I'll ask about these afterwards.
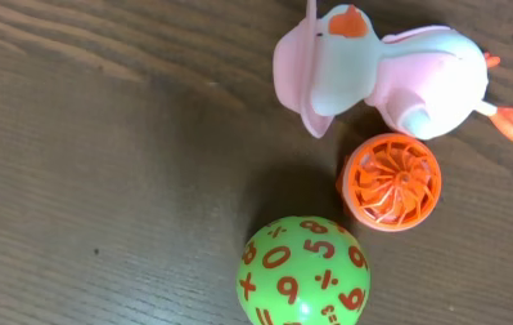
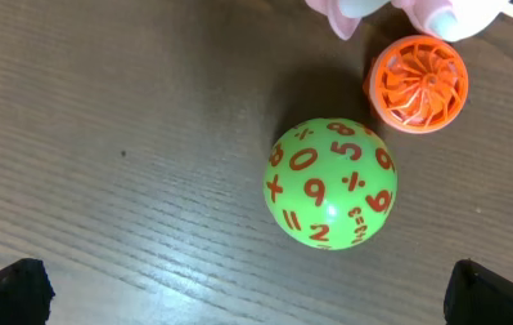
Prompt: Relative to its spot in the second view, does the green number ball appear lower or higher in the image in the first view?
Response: lower

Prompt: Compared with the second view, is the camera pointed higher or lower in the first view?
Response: higher

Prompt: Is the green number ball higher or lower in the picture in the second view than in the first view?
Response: higher

